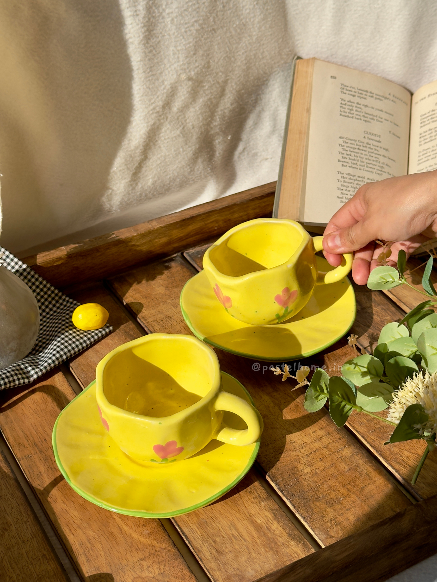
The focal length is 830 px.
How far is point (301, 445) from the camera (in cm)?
59.8
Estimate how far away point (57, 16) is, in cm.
71.0
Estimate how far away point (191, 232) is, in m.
0.775
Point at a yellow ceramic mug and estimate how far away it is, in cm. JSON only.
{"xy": [168, 398], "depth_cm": 59.9}
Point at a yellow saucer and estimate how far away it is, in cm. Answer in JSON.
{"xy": [144, 480], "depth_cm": 55.3}
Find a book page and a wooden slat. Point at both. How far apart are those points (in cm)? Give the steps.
Book page: at (352, 136), depth ≈ 81.5 cm
Wooden slat: at (285, 427), depth ≈ 61.1 cm
Difference in the image plane ≈ 26.6 cm
Depth difference = 81.5 − 61.1 = 20.4 cm
Distance = √(difference in the image plane² + depth difference²) = √(26.6² + 20.4²) = 33.5 cm
